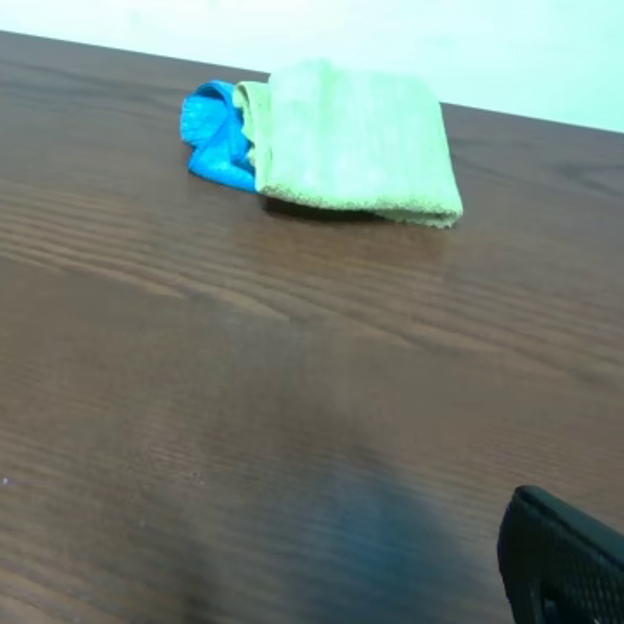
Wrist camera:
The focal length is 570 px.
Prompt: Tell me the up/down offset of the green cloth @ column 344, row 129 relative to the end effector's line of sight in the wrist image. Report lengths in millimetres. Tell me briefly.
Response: Approximately 16 mm up.

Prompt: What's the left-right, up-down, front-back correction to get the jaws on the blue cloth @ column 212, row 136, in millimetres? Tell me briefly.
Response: Estimate: 20 mm left, 5 mm up and 369 mm forward.

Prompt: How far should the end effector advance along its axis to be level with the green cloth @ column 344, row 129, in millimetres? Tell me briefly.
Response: 327 mm ahead.

